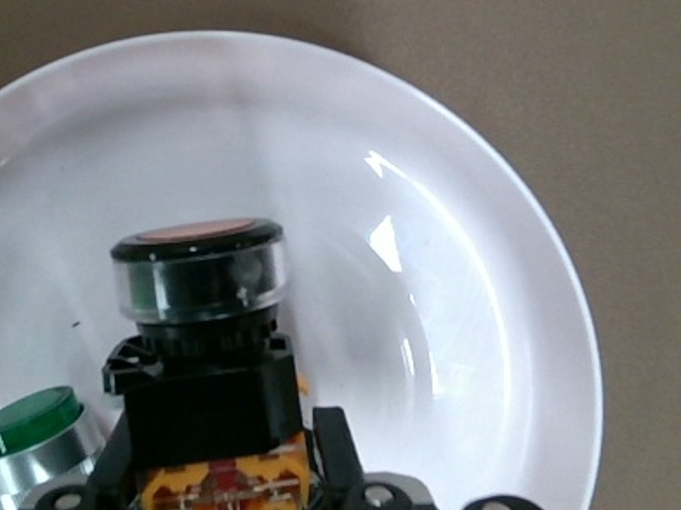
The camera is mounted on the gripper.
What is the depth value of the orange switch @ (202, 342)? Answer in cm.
12.8 centimetres

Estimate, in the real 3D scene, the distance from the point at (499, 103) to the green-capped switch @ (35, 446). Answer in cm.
13.7 centimetres

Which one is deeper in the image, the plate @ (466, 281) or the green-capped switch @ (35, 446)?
The plate

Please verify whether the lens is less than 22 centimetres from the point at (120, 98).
Yes

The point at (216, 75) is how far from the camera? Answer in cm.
15.2 centimetres

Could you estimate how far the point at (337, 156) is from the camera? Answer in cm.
16.4 centimetres

